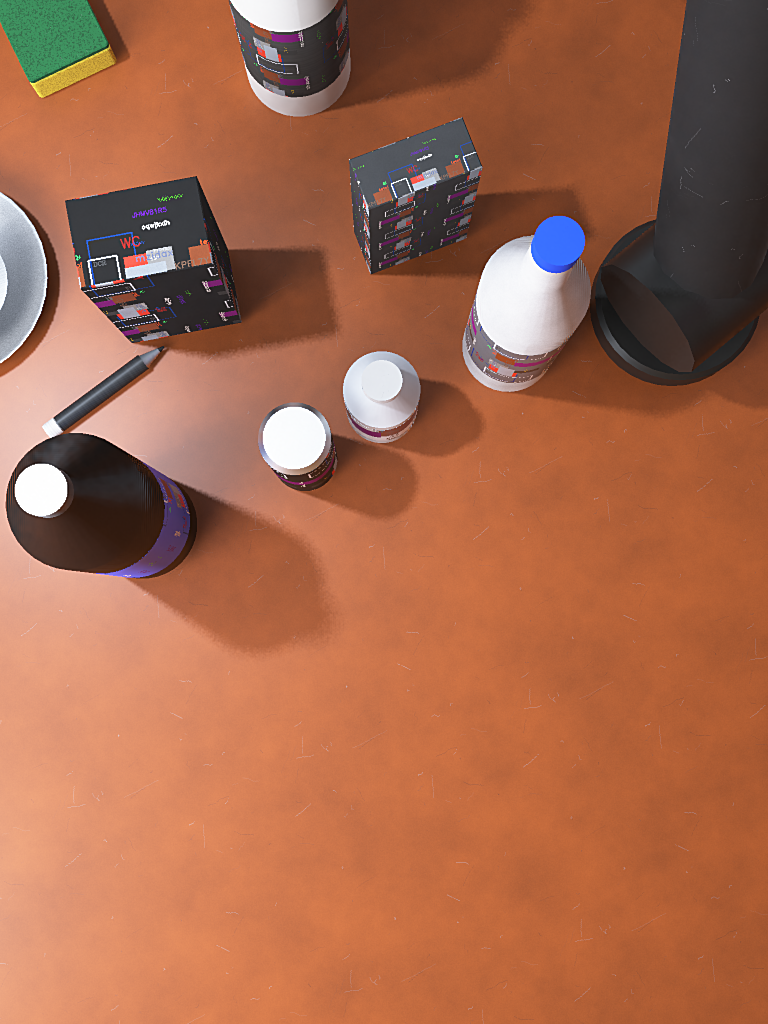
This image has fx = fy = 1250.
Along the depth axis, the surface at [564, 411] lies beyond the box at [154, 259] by 6.8 in.
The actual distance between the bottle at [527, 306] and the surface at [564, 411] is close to 9.1 in.
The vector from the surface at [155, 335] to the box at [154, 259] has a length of 6.7 in.
